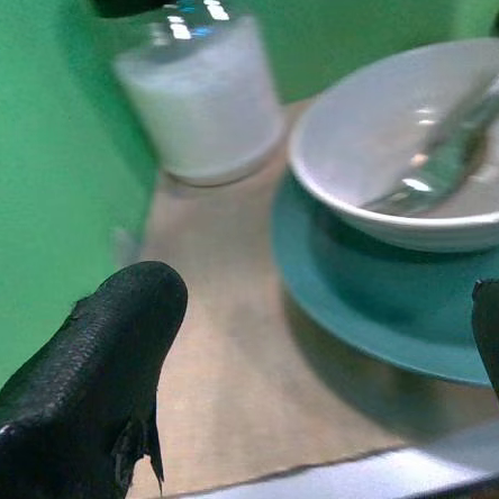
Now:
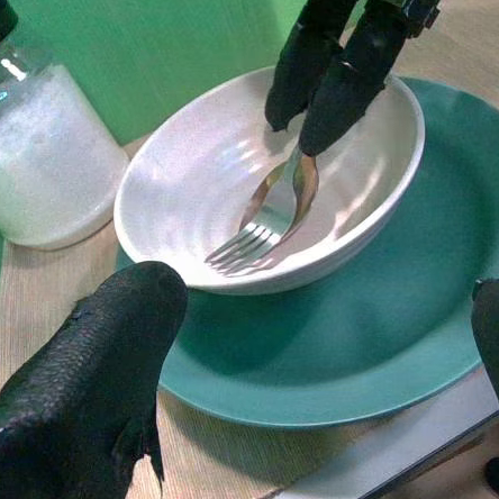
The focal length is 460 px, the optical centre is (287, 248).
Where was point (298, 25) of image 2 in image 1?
out of view
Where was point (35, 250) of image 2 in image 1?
[184, 183]
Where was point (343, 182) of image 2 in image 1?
out of view
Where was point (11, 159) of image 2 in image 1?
[196, 89]
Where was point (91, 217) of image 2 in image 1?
[244, 161]
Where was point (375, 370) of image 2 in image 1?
out of view
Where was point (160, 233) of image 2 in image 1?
[323, 177]
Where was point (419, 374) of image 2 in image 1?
out of view
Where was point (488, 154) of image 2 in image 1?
out of view
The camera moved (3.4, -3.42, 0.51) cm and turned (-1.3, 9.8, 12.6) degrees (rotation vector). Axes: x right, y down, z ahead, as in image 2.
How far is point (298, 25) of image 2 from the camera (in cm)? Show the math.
Match in image 1: out of view, so can't triangulate
Estimated depth: about 22.8 cm
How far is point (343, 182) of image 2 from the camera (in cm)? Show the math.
Match in image 1: out of view, so can't triangulate
Estimated depth: about 24.9 cm
